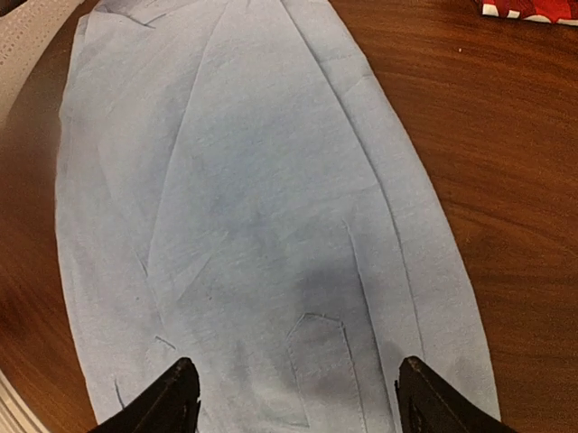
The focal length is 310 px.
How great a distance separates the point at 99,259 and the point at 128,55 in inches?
7.27

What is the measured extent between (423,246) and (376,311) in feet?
0.13

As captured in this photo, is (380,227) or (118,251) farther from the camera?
(118,251)

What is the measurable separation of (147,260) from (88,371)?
4.15 inches

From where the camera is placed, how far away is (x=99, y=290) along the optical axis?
0.18 m

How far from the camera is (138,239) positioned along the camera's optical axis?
7.06 inches

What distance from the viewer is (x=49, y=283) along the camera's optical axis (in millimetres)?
207

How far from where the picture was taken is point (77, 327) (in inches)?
7.04

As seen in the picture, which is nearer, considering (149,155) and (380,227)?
(380,227)

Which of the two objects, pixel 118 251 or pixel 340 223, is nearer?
pixel 340 223

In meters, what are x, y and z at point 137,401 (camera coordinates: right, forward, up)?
(-0.041, 0.062, -0.049)

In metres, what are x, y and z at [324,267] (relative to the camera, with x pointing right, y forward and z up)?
(0.016, 0.151, -0.026)

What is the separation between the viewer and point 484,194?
0.14 m

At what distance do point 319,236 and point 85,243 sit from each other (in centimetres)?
17.2

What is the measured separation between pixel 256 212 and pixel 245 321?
5.9 centimetres

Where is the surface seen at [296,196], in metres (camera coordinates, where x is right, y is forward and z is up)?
(0.002, 0.162, 0.010)

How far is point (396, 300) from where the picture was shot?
0.14m

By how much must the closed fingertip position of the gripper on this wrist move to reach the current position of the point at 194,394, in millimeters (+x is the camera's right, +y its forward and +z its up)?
(-35, -4, -7)

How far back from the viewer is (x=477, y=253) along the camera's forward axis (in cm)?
14.0

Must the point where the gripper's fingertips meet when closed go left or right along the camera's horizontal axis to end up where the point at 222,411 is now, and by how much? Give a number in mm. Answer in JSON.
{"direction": "left", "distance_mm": 41}

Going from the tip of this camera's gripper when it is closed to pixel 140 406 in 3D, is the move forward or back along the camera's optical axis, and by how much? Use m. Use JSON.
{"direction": "back", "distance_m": 0.032}

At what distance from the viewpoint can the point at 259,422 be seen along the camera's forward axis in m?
0.14

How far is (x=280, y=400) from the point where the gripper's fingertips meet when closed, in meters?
0.06

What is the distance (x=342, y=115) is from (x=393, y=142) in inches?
1.24

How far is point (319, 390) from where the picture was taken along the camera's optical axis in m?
0.14
